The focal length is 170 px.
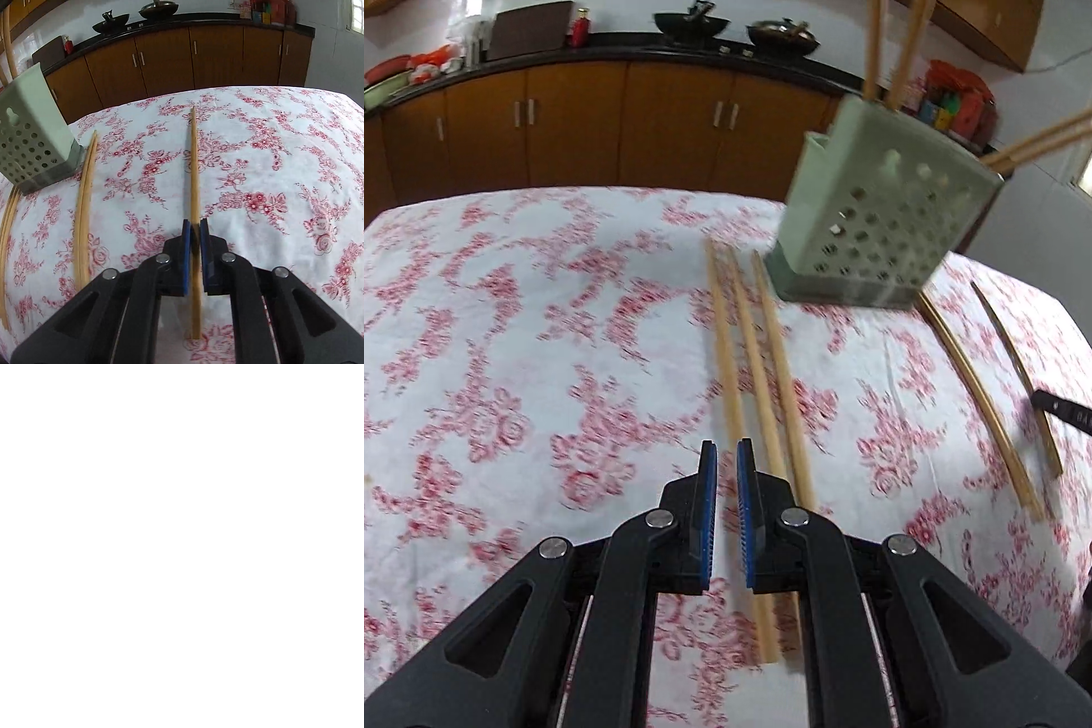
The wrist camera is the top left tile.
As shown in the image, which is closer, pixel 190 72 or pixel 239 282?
pixel 239 282

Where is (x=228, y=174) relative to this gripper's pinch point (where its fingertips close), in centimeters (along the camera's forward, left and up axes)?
(3.0, -3.3, 4.4)

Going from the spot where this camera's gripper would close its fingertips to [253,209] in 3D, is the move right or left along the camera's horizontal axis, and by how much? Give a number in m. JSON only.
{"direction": "right", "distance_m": 0.048}

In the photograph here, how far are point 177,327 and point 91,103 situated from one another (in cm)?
148.4

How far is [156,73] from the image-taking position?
1.085 m

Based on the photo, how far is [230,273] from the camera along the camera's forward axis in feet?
0.226

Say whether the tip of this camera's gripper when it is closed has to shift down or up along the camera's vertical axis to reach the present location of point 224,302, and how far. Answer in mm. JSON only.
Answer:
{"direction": "down", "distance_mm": 45}

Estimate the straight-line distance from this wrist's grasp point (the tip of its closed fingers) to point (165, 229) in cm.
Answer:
2.5

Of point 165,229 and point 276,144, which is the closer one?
point 165,229

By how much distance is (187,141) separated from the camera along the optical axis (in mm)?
194

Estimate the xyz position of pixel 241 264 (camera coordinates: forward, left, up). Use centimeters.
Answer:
(7.0, -2.7, -3.9)

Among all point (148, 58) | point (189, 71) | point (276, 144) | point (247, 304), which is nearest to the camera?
point (247, 304)

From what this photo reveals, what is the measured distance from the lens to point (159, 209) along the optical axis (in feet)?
0.477

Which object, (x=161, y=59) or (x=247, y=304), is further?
(x=161, y=59)

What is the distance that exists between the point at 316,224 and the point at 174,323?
13.8 centimetres

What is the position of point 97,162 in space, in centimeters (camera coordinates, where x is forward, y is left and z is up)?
(19.6, 10.6, 2.5)

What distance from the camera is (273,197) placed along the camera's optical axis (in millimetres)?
136

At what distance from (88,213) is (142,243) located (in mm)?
67

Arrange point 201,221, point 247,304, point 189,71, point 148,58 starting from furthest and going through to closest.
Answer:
point 189,71
point 148,58
point 201,221
point 247,304

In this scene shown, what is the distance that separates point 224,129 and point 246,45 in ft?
4.302

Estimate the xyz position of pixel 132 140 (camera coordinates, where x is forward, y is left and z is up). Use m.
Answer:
(0.210, 0.064, 0.053)

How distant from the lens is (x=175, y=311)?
0.094 metres

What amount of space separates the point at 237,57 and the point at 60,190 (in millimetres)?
1422

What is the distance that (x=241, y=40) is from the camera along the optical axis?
2.998 feet

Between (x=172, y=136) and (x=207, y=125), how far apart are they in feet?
0.154

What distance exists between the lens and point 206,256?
83 millimetres

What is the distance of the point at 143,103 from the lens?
0.271 meters
